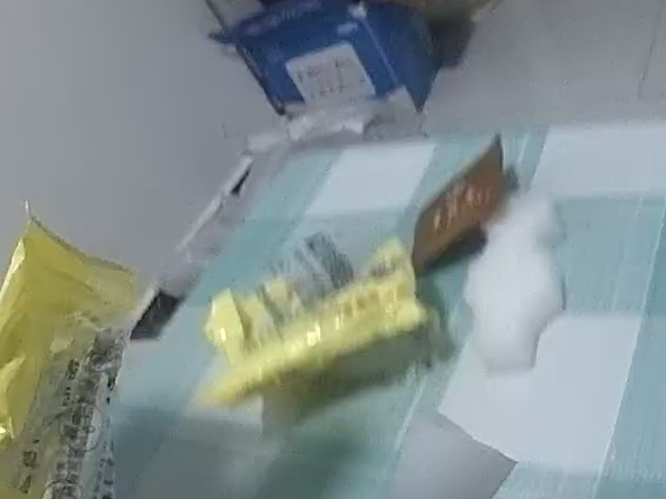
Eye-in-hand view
In reality, the white tissue seen at [512, 290] is 1.5 inches wide.
The distance between the lens and the white tissue seen at [512, 290] is 11.3 inches.
